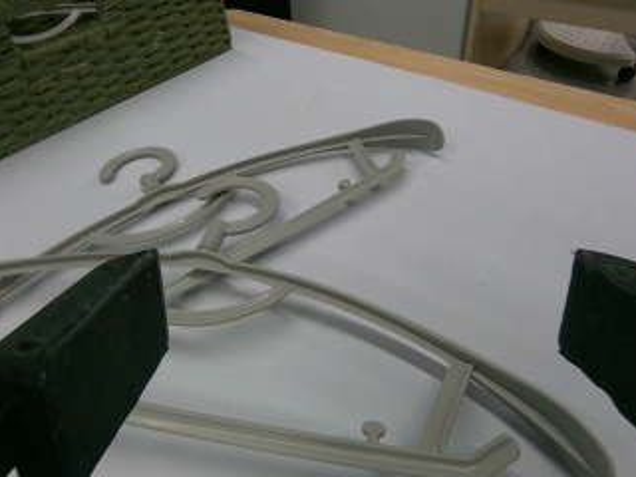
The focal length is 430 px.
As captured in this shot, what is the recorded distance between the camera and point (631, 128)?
38.3 centimetres

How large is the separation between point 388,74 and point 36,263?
1.209ft

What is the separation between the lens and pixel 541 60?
1.748 metres

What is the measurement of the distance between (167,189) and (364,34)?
5.001ft

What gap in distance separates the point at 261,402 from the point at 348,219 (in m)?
0.141

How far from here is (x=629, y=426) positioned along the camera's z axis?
7.71 inches

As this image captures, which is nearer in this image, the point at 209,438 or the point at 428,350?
the point at 209,438

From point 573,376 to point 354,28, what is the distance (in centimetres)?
168.0

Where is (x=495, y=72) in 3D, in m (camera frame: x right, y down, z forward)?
(0.200, -0.186, 0.480)

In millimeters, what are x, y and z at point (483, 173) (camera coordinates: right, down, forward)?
(128, -50, 332)

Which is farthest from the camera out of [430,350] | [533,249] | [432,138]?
[432,138]

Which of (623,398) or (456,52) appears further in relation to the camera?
(456,52)

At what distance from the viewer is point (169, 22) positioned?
0.467 m

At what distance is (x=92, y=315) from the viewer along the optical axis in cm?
6.8

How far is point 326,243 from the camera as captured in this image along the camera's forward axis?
11.57 inches

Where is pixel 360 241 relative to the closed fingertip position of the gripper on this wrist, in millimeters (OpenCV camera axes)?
(19, -4, 180)

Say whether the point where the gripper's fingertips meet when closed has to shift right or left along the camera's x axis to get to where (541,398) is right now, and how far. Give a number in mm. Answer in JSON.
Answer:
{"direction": "right", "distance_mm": 87}

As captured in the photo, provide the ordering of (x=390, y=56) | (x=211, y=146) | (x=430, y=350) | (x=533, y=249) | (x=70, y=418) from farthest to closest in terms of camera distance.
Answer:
(x=390, y=56), (x=211, y=146), (x=533, y=249), (x=430, y=350), (x=70, y=418)

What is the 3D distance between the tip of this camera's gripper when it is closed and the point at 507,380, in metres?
0.129

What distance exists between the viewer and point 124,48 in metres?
0.443

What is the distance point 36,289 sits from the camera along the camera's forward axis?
0.935 feet

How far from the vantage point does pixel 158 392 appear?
22.8 centimetres

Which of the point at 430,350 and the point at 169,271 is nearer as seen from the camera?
the point at 430,350

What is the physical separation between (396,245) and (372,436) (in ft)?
0.412

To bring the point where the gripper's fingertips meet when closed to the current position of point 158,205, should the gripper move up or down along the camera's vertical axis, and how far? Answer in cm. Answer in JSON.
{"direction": "up", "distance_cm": 3.2}

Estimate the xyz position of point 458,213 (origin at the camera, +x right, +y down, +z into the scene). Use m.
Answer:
(0.099, -0.018, 0.304)

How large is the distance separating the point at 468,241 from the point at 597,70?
1.806 m
